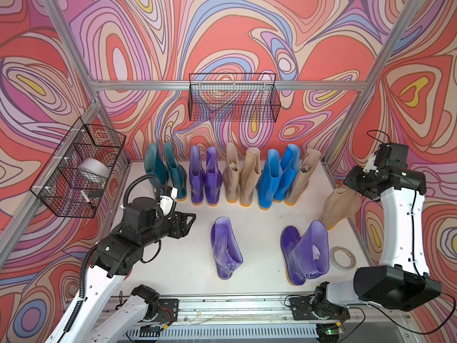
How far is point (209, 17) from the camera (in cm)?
75.6
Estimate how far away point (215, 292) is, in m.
0.808
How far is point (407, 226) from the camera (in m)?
0.426
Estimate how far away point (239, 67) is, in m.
0.888
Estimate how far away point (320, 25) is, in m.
0.772
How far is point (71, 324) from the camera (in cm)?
38.4
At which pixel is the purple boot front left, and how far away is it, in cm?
(229, 256), 60.6 cm
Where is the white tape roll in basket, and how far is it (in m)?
(91, 165), 0.756 m
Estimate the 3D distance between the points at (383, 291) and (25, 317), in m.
0.908
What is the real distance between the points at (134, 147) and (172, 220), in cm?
76.7
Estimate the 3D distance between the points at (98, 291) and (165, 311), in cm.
41.8
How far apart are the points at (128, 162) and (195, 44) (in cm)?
74.1
